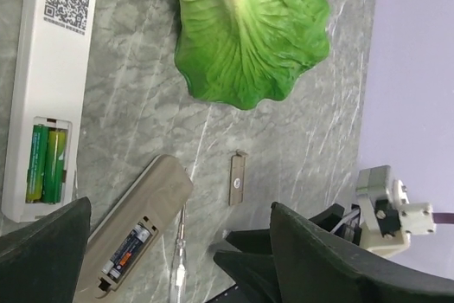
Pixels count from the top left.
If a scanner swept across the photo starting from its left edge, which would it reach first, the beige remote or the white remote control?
The white remote control.
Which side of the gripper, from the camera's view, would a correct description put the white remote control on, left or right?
Left.
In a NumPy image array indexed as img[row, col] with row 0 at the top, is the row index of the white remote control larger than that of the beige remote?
No.
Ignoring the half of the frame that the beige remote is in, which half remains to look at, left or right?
Right.
